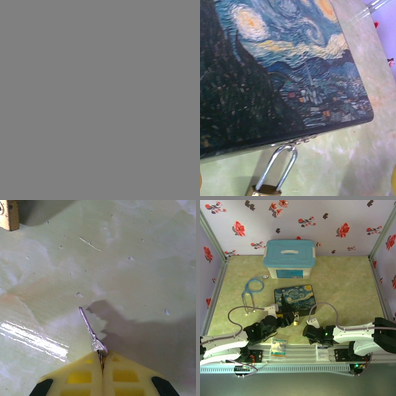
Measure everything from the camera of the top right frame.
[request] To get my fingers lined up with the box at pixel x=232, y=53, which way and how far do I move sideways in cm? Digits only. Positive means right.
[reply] -4.1
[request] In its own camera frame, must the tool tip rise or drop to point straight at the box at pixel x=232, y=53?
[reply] up
